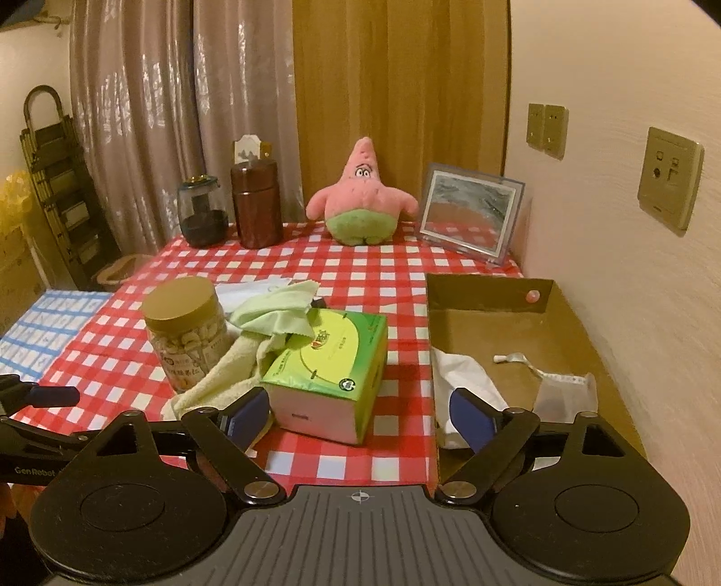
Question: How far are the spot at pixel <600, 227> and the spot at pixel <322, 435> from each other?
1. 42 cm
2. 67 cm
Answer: 1.

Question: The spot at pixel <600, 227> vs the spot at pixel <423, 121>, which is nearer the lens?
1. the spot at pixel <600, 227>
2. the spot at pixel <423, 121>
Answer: 1.

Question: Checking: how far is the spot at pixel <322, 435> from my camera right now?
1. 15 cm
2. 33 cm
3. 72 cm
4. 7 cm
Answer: 2.

